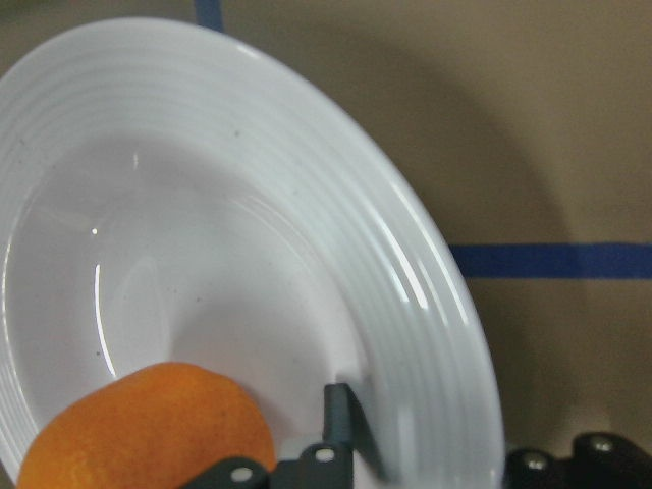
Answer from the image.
how far away is the point at 30,161 from the camera in this shot
[metres]
0.161 meters
Quick one: how much further out is the point at 151,205 than the point at 519,48 (metres)?
0.041 meters
Range to the point at 486,85 (metres)?
0.131 meters
Depth of the point at 548,182 from the viewer (metres)?
0.130 meters
If you stretched a string from the point at 548,182 straight to the point at 379,420, how long would it be (metres)?
0.080 meters
Less than 0.08 meters from the camera: is that where the point at 379,420 is?
No
Is the point at 476,432 nearer than 0.17 meters to the camera or not?
Yes
